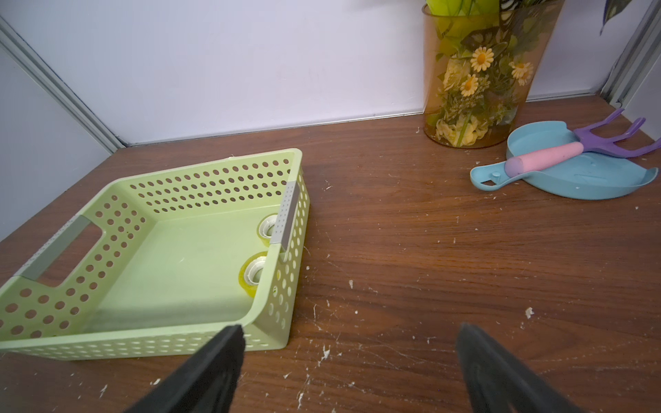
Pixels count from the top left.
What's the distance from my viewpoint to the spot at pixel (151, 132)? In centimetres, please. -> It's about 62.7 centimetres away.
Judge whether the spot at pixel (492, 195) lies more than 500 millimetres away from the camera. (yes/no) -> no
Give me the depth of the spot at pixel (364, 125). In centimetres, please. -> It's 49.5 centimetres away.
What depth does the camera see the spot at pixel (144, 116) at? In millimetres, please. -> 599 millimetres, roughly.
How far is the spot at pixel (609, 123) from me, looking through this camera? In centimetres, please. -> Its depth is about 34.7 centimetres.
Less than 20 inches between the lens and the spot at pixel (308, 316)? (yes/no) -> yes
